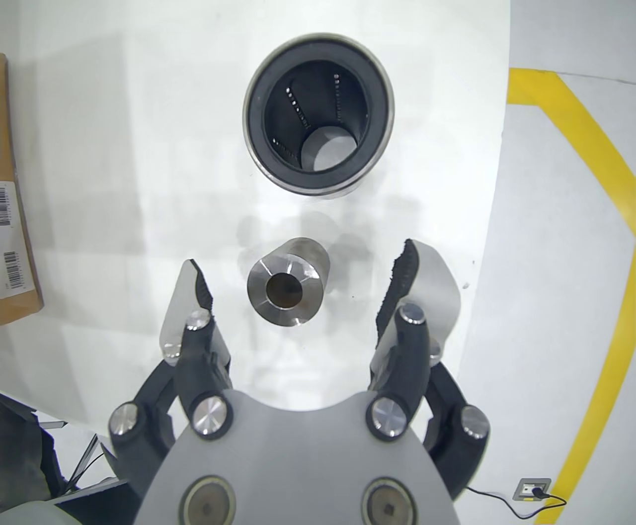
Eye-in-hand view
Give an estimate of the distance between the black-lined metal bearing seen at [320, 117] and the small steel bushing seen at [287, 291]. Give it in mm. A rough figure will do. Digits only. 92
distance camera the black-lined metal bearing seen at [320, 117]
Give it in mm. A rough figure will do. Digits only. 122
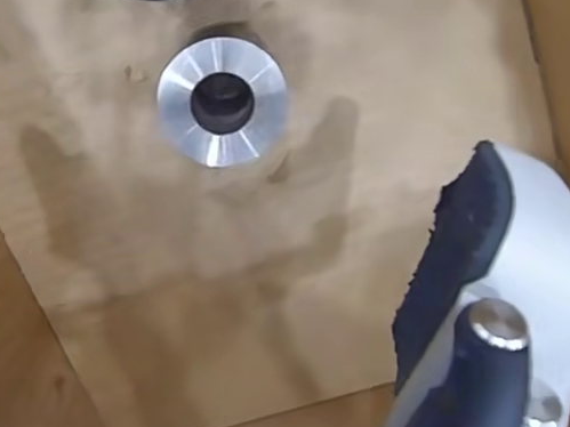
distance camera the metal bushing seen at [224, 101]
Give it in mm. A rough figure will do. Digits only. 154
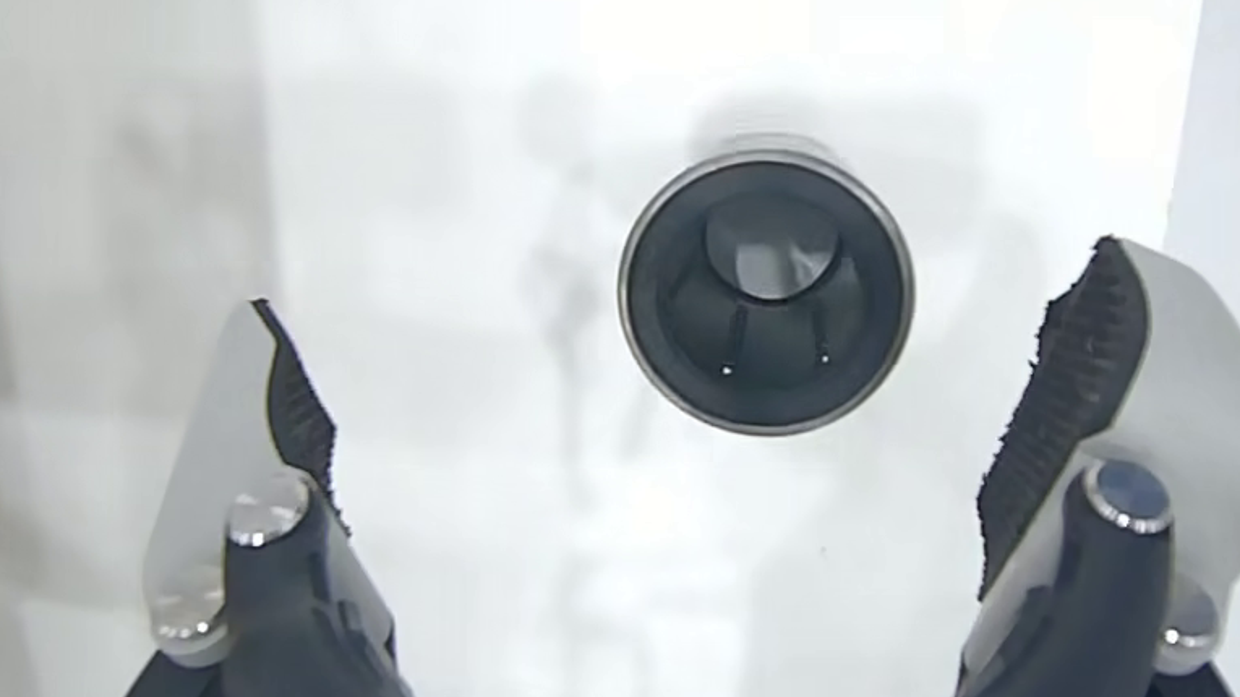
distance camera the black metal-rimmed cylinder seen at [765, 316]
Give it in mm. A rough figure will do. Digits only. 137
